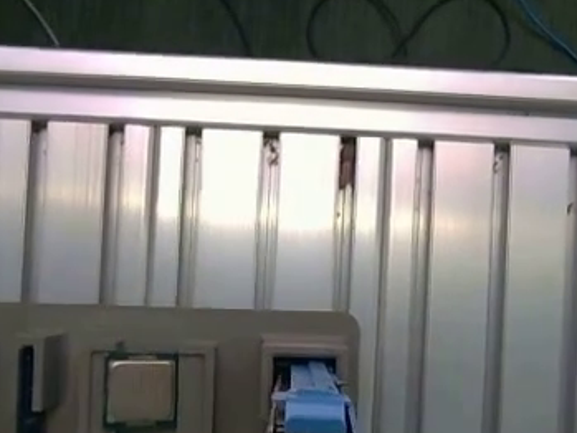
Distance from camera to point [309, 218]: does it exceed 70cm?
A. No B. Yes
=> A.
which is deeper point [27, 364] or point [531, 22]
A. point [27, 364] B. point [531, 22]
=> B.
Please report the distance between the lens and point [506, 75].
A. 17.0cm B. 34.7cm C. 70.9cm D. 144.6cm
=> B.
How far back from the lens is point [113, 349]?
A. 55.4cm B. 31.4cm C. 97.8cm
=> B.
